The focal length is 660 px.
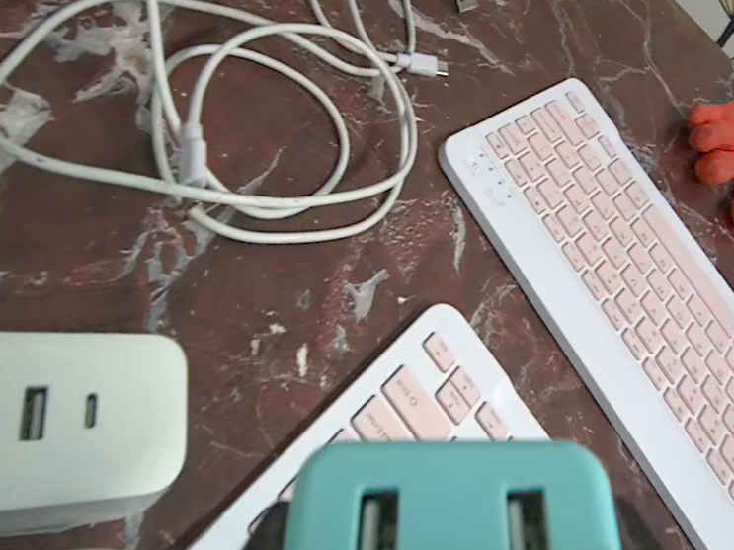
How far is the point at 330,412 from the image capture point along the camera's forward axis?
245mm

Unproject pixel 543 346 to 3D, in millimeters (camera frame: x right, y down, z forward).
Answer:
(83, 30, 310)

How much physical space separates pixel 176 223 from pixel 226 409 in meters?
0.064

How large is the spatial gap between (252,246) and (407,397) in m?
0.079

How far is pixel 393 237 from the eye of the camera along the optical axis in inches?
11.55

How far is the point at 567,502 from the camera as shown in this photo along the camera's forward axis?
8.4 centimetres

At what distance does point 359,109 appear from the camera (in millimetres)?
313

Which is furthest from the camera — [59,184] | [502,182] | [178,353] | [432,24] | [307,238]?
[432,24]

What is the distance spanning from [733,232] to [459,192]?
0.779 ft

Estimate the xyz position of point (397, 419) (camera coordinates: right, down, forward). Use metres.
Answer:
(0.013, 0.047, 0.255)

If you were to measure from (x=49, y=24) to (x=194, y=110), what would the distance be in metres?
0.064

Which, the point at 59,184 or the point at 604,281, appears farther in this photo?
the point at 604,281

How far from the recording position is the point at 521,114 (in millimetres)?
365

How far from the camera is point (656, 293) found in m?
0.358

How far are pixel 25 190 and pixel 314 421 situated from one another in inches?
4.71

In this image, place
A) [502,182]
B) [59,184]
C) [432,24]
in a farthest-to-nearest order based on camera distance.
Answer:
[432,24]
[502,182]
[59,184]

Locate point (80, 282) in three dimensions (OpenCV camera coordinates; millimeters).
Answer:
(-89, 0, 228)

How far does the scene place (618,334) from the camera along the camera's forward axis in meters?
0.330

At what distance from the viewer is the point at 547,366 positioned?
1.007 ft

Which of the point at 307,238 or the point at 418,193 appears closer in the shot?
the point at 307,238

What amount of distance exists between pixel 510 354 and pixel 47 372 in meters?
0.182

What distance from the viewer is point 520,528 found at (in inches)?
3.33
